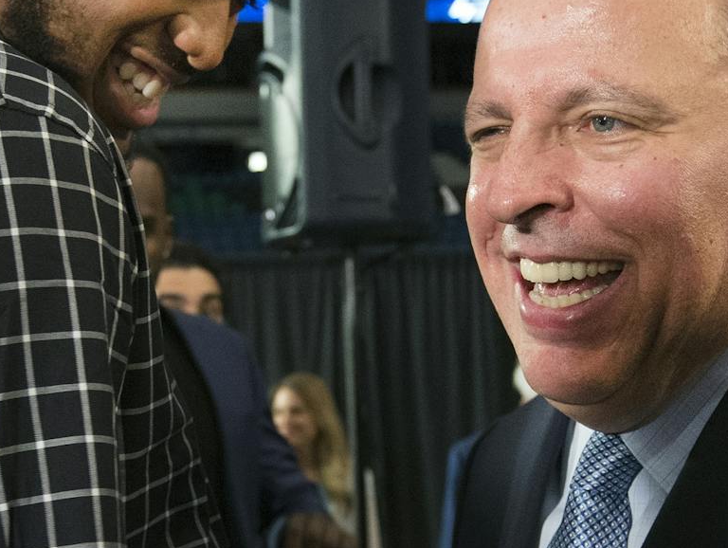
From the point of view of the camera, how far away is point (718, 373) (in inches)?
47.0

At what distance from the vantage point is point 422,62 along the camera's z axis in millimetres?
3875

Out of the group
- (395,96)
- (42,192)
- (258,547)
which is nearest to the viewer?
(42,192)

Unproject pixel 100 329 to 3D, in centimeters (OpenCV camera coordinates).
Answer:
(-19, 4, 89)

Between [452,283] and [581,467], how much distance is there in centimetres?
669

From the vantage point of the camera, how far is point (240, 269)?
7.90 meters

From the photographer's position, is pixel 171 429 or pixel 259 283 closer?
pixel 171 429

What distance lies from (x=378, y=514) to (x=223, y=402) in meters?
2.65

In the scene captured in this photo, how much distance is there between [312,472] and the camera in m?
5.30

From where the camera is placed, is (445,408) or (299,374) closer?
(299,374)

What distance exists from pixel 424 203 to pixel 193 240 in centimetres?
727

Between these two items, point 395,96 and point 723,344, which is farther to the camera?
point 395,96

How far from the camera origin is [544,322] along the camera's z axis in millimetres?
1145

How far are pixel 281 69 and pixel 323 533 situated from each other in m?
1.91

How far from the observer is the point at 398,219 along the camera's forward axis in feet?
12.6

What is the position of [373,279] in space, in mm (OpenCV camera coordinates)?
(49, 28, 7062)

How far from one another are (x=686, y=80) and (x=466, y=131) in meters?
0.23

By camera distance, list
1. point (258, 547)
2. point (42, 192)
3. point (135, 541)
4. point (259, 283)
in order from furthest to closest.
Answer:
point (259, 283), point (258, 547), point (135, 541), point (42, 192)

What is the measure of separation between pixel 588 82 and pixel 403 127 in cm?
274

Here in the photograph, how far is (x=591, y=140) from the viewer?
111 centimetres

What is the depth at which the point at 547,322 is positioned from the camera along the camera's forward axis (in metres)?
1.14

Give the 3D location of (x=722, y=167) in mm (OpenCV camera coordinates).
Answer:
(311, -93, 1103)

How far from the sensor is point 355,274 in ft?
12.8
